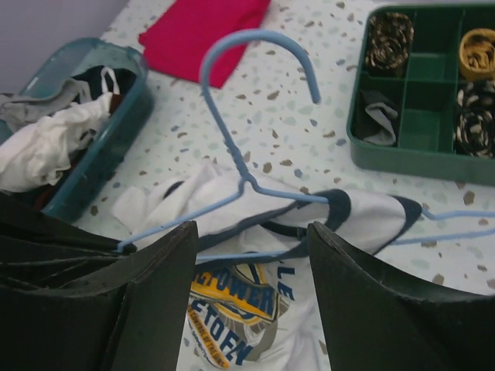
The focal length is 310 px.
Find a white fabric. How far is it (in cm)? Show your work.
Position in the image: (35, 158)
Endpoints: (46, 116), (67, 168)
Apparent size = √((67 − 46)² + (168 − 116)²) = 56 px
Physical size ≈ 8.3 cm
Distance = focal length × physical size ÷ apparent size = 310 × 8.3 ÷ 56 = 45.9 cm
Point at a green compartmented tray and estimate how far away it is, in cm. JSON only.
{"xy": [423, 94], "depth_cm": 41.8}
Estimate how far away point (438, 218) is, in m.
0.394
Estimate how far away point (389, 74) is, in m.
0.422
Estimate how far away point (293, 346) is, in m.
0.347
